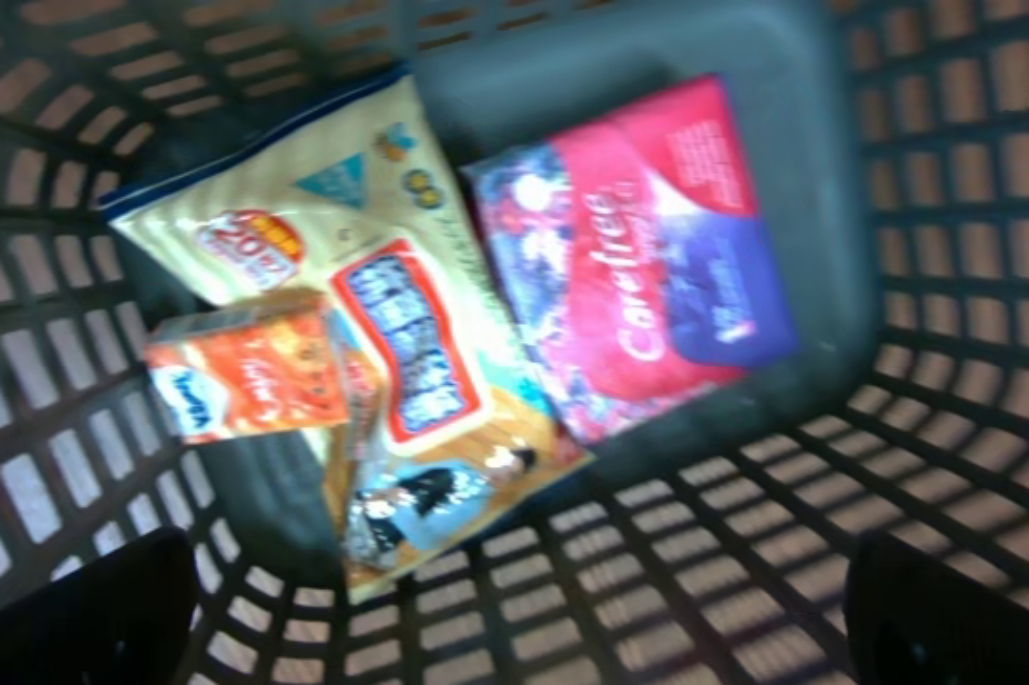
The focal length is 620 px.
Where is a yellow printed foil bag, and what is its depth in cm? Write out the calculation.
Location: (325, 212)
Endpoints: (255, 141), (492, 519)
Size in pixels = sqrt((492 - 255)^2 + (519 - 141)^2) = 446 px
True size ≈ 19.7 cm
Distance = focal length * true size / size in pixels = 620 * 19.7 / 446 = 27.4 cm
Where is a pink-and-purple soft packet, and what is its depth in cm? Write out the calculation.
Location: (634, 268)
Endpoints: (588, 124), (696, 395)
Size in pixels = sqrt((696 - 588)^2 + (395 - 124)^2) = 292 px
True size ≈ 12.9 cm
Distance = focal length * true size / size in pixels = 620 * 12.9 / 292 = 27.4 cm
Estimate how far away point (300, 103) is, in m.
0.274
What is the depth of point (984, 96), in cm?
25.1
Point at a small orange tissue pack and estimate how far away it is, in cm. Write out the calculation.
Location: (245, 371)
Endpoints: (155, 383), (335, 360)
Size in pixels = sqrt((335 - 155)^2 + (383 - 360)^2) = 181 px
True size ≈ 7.6 cm
Distance = focal length * true size / size in pixels = 620 * 7.6 / 181 = 26.0 cm
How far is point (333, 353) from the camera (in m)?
0.265
